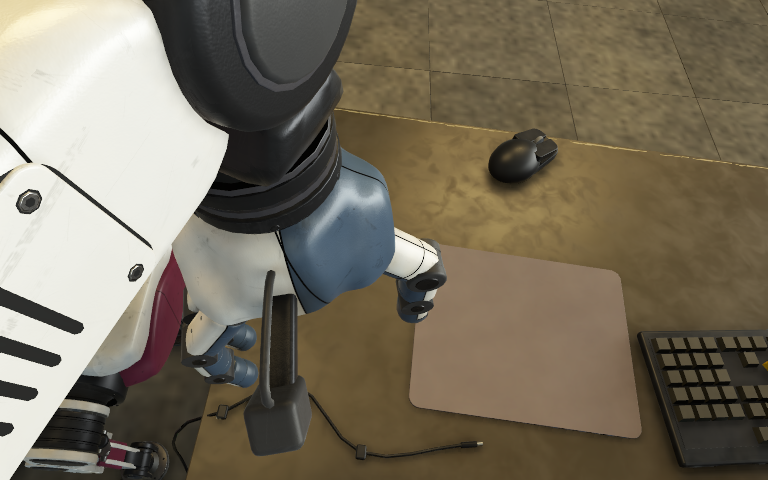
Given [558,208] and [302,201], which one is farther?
[558,208]

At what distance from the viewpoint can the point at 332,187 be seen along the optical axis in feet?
0.641

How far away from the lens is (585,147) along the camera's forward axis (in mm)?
805

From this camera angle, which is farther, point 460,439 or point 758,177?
point 758,177

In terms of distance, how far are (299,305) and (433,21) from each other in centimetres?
211.0

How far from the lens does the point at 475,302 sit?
0.645m

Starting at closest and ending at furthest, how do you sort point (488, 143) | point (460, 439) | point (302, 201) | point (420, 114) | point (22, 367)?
point (22, 367) < point (302, 201) < point (460, 439) < point (488, 143) < point (420, 114)

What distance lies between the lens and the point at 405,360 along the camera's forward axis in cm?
60.1

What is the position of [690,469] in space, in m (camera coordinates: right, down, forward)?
(0.317, 0.237, 0.570)

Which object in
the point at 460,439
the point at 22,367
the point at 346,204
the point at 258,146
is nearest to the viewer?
the point at 22,367

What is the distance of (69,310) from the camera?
104mm

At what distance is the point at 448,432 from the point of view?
0.565 metres

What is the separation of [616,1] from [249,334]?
98.58 inches

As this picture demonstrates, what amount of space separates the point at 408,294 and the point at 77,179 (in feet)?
0.733

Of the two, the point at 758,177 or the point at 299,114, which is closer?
the point at 299,114

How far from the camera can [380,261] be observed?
0.234 m

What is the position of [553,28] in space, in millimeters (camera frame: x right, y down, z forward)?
(672, -838, 2186)

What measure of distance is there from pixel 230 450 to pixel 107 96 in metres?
0.505

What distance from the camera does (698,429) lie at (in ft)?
1.898

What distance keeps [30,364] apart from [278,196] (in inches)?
3.48

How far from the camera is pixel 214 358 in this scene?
0.276m

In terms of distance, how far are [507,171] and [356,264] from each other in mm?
546

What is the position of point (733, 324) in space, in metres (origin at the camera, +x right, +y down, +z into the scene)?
(0.424, 0.103, 0.669)
